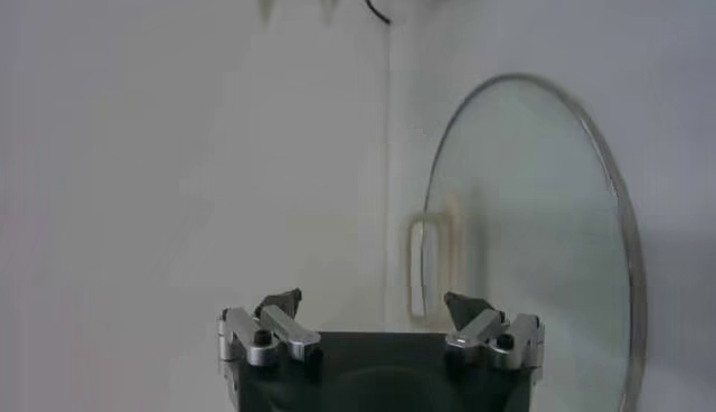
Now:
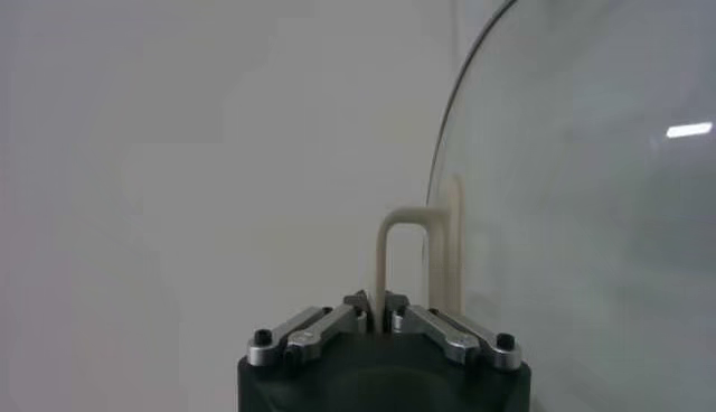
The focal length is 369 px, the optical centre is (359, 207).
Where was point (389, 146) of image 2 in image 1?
[317, 179]
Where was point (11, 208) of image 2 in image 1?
out of view
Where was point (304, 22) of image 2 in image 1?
[248, 67]
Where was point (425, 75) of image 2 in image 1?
[352, 121]
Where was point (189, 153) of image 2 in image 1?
[132, 174]
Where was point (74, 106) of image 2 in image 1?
[21, 122]
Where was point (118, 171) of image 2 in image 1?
[60, 185]
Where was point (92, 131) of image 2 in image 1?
[37, 146]
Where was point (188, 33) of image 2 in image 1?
[141, 66]
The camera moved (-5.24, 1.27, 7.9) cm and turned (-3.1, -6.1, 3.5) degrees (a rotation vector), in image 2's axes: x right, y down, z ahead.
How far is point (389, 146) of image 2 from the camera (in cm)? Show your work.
In image 1: (317, 179)
Lens distortion: small
Without the rotation = (317, 179) rotated by (3.1, 6.1, -3.5) degrees = (354, 160)
Disparity in x = 354 - 389 = -35 px
Pixels from centre = 354 - 359 = -5 px
Depth = (focal length * move right - pixels from centre * move ahead) / disparity = (369 * (-5.24) - (-5) * 7.9) / (-35) = (-1933.56 - (-39.5)) / (-35) = -1894.06 / (-35) = 54.1 cm
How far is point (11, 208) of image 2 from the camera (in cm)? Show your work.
In image 1: out of view, so can't triangulate
Estimated depth ~ 49.4 cm
